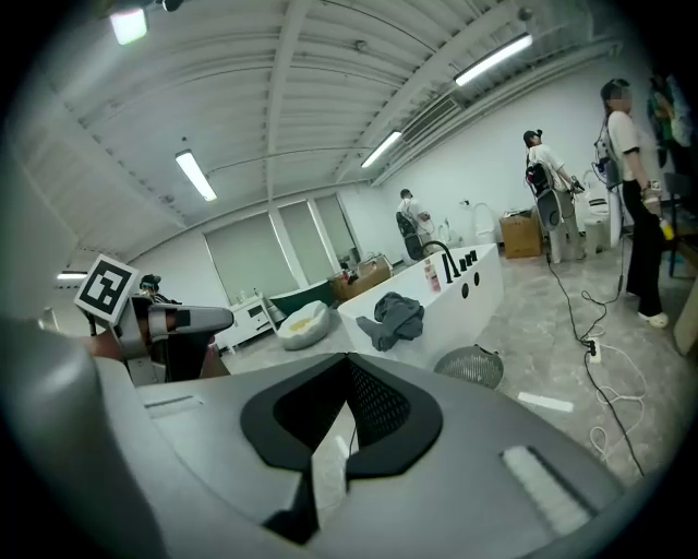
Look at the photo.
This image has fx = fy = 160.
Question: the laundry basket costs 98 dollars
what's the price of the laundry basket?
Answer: 98 dollars

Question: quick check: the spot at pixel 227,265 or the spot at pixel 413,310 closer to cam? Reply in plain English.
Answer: Between the spot at pixel 227,265 and the spot at pixel 413,310, the one closer to the camera is the spot at pixel 413,310.

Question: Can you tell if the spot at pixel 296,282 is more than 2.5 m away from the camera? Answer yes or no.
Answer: Yes

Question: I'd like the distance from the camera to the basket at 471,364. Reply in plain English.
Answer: The range from the camera to the basket at 471,364 is 0.71 m.

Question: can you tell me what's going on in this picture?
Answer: it's a wide fisheye view past a grey gripper into a big room with bathroom fixtures, where a few people wearing backpacks are standing around.

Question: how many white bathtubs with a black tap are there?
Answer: just one

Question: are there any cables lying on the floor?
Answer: yes, there are cables on the floor over on the right.

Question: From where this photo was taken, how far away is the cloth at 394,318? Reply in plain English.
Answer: The distance between the lens and the cloth at 394,318 is 0.67 m.

